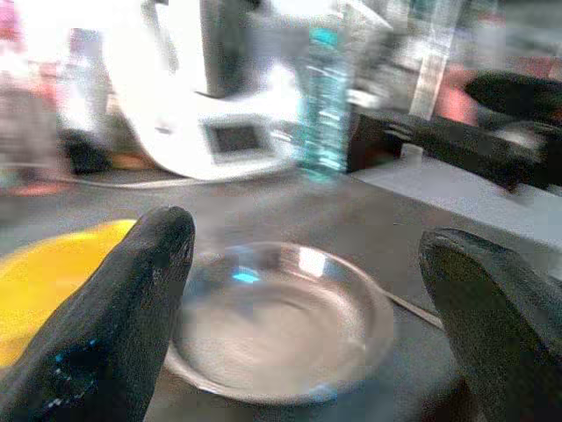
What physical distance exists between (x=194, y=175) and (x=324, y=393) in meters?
0.412

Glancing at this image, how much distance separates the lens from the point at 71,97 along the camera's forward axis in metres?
0.601

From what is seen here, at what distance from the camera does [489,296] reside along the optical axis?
0.234 ft

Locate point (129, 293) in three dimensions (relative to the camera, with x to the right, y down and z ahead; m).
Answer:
(-0.027, 0.015, 0.063)

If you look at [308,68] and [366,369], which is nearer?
[366,369]

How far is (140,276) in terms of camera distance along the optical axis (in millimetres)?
67

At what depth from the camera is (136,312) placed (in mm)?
64

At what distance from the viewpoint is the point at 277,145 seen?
619mm

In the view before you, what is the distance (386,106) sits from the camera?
83.4cm

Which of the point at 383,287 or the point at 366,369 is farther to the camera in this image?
the point at 383,287

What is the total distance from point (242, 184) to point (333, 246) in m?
0.237

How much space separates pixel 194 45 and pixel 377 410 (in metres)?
0.560

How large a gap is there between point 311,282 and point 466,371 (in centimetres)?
22.7

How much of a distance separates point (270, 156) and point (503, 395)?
1.820 ft

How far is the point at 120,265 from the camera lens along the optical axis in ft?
0.224

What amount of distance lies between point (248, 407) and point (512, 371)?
0.580 feet

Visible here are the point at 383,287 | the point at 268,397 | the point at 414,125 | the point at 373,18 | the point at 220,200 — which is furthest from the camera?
the point at 373,18

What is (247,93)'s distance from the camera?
0.629m

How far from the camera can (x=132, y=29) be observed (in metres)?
0.579

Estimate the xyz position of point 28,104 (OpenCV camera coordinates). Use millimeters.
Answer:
(-362, -149, 508)

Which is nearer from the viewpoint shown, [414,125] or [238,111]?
[414,125]

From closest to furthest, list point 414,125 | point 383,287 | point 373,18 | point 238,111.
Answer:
1. point 414,125
2. point 383,287
3. point 238,111
4. point 373,18

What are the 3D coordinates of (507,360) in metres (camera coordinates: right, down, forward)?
(0.043, 0.029, 0.067)
